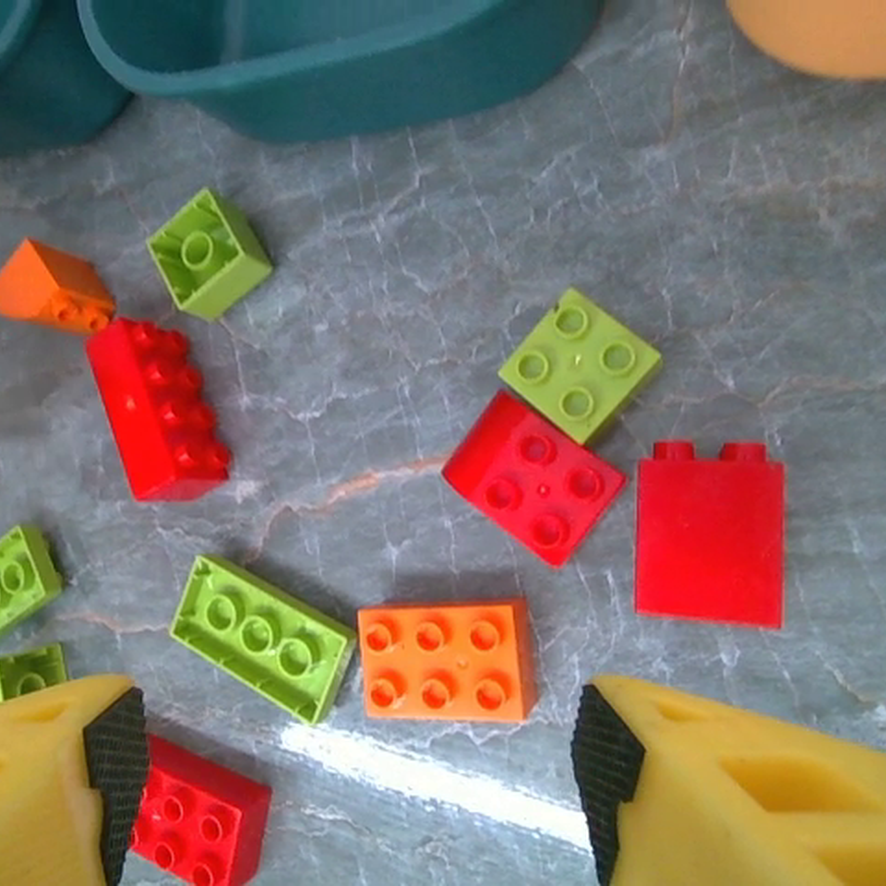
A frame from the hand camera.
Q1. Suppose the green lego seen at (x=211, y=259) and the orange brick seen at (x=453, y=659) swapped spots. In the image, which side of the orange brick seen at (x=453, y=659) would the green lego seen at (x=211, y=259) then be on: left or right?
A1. Right

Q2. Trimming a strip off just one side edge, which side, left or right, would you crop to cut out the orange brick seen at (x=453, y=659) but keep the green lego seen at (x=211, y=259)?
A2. Right

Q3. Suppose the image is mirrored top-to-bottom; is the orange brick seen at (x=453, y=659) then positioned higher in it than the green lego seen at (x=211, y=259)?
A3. Yes

